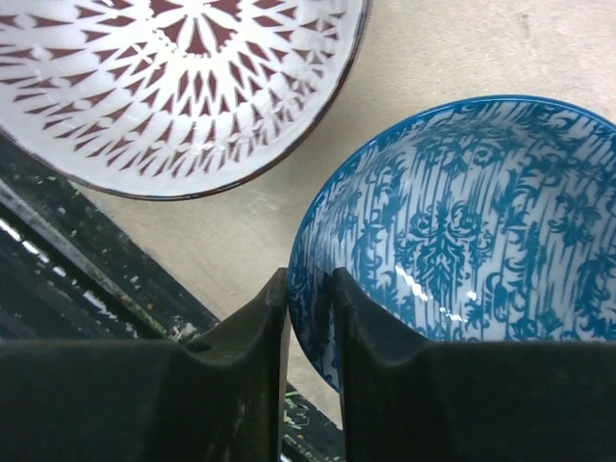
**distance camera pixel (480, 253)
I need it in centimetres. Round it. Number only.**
15

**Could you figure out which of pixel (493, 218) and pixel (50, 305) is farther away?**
pixel (50, 305)

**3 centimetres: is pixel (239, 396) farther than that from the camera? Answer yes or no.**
Yes.

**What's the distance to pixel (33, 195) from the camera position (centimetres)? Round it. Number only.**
17

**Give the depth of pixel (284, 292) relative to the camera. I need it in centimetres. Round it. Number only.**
12

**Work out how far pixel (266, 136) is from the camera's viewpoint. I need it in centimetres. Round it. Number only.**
11

